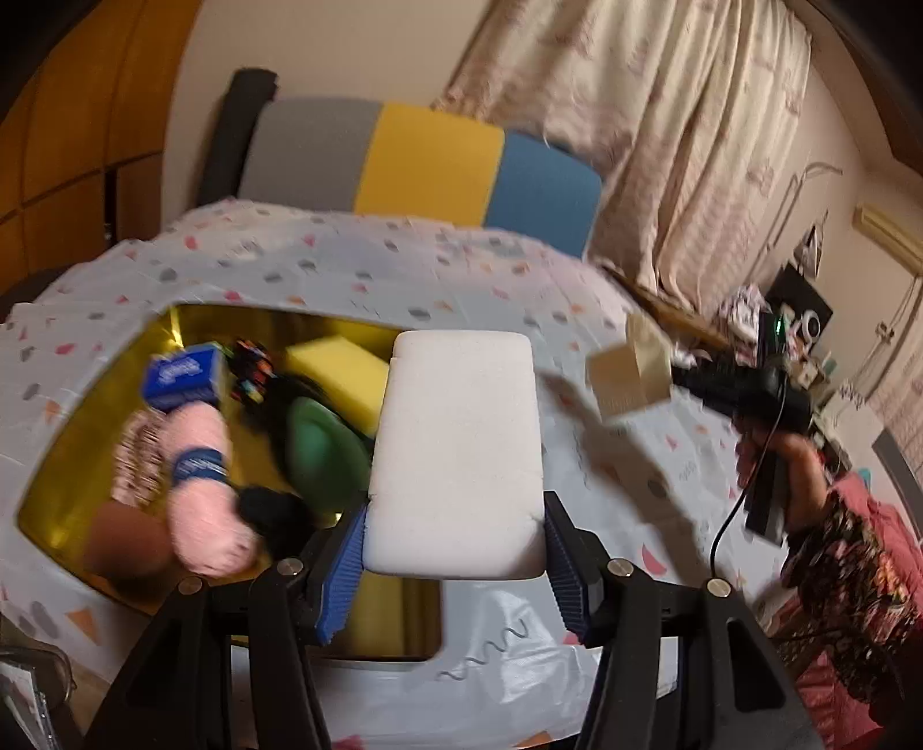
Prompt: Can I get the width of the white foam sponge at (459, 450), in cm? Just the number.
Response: 5.7

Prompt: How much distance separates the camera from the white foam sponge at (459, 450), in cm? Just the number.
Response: 11.8

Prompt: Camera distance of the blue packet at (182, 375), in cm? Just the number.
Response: 22.8

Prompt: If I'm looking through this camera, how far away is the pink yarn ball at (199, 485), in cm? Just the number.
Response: 16.1

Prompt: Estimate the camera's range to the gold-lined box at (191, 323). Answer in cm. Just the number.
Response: 28.6

